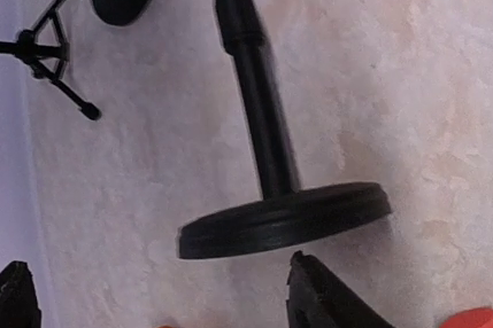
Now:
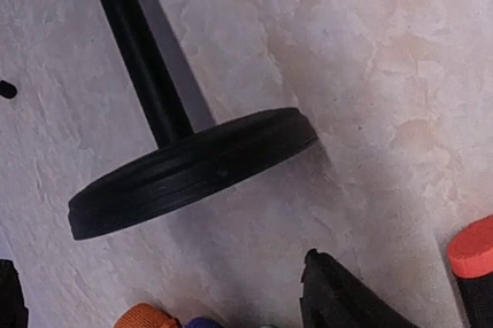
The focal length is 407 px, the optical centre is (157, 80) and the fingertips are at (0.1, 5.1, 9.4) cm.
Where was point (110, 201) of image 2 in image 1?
[223, 233]
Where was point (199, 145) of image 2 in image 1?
[299, 202]
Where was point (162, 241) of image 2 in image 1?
[203, 276]
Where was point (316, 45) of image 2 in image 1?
[377, 146]
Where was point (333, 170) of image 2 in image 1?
[367, 246]
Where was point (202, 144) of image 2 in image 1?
[302, 203]
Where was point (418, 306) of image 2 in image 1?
out of view
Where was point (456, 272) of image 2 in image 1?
out of view
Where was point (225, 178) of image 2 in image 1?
[306, 235]
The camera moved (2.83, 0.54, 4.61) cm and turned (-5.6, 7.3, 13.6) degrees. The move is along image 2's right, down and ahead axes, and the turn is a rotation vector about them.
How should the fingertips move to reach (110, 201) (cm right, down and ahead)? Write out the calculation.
Match in image 1: (223, 233)
Lens distortion: too large to triangulate
Depth by eye: about 13.1 cm
Right of the camera = (x - centre x) * depth / focal length = (110 - 157) * 13.1 / 407 = -1.5 cm
Down from the camera = (y - centre y) * depth / focal length = (201 - 80) * 13.1 / 407 = 3.9 cm
From the fingertips = (right, down, depth) - fingertips = (-1.5, 3.9, 13.1) - (0.1, 5.1, 9.4) = (-1.6, -1.2, 3.7) cm
Between the fingers? no
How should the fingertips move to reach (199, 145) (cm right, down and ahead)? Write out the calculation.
Match in image 1: (299, 202)
Lens distortion: too large to triangulate
Depth by eye: about 13.1 cm
Right of the camera = (x - centre x) * depth / focal length = (199 - 157) * 13.1 / 407 = 1.4 cm
Down from the camera = (y - centre y) * depth / focal length = (145 - 80) * 13.1 / 407 = 2.1 cm
From the fingertips = (right, down, depth) - fingertips = (1.4, 2.1, 13.1) - (0.1, 5.1, 9.4) = (1.3, -3.0, 3.7) cm
Between the fingers? no
